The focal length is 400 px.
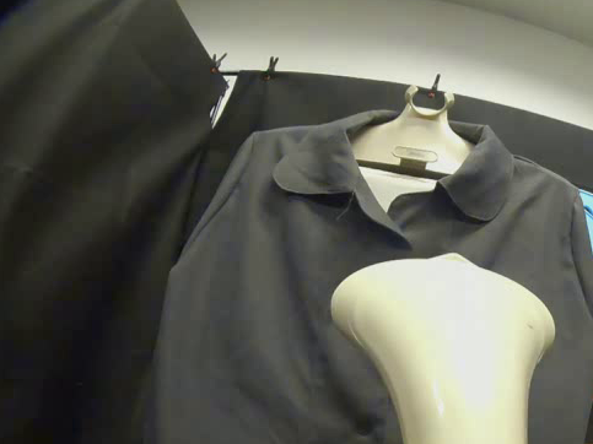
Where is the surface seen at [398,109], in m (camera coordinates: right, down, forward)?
(0.296, -0.428, 1.258)

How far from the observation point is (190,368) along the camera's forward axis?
0.340m

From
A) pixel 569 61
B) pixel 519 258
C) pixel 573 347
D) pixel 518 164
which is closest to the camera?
pixel 573 347

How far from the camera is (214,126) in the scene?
52.16 inches

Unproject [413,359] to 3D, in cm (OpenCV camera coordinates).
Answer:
(3.6, 5.0, 11.7)

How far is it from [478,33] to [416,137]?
7.015 ft

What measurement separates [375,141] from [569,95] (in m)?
2.012

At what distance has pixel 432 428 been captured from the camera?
0.316 ft

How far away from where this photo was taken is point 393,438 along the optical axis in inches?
11.69

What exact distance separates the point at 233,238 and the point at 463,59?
2.068 metres

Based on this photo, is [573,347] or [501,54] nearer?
[573,347]

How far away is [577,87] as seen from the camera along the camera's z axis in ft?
5.939

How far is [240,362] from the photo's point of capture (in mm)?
345

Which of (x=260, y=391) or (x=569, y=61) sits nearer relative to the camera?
(x=260, y=391)

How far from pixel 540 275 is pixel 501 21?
99.02 inches

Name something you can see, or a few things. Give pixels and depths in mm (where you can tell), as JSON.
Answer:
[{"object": "pale hanger", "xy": [415, 141]}, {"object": "dark grey collared shirt", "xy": [269, 340], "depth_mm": 353}, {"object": "cream garment steamer", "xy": [453, 389], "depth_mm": 102}]

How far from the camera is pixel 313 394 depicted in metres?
0.328

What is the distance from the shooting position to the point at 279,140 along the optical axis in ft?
1.596
